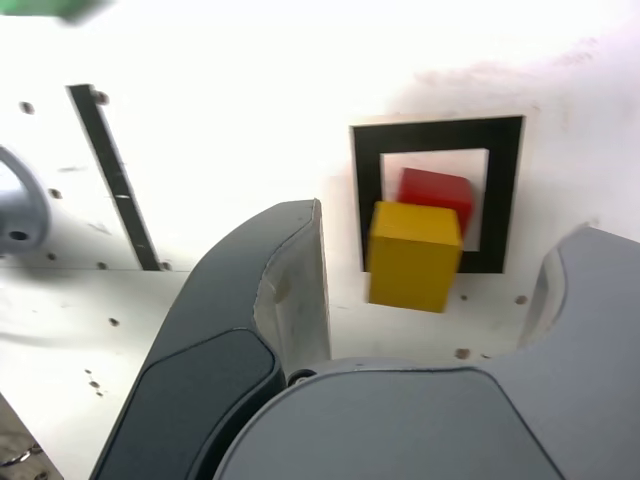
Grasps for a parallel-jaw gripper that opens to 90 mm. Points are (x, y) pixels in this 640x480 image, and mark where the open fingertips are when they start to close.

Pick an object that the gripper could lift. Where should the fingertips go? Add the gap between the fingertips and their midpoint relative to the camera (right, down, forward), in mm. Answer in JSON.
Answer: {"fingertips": [[352, 234], [468, 248]], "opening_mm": 62, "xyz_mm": [50, 0, 212]}

